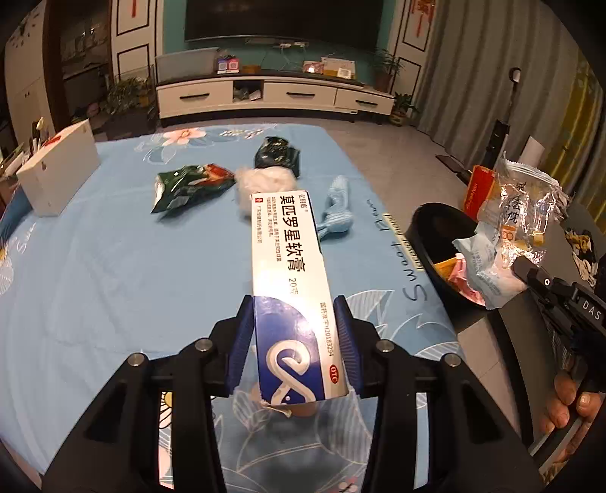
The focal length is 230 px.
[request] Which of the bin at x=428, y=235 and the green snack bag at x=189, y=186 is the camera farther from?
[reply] the bin
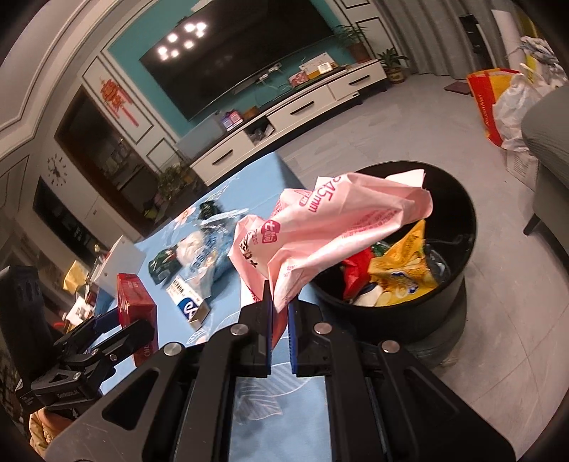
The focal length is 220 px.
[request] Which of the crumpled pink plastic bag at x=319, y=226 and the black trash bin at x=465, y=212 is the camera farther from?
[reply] the black trash bin
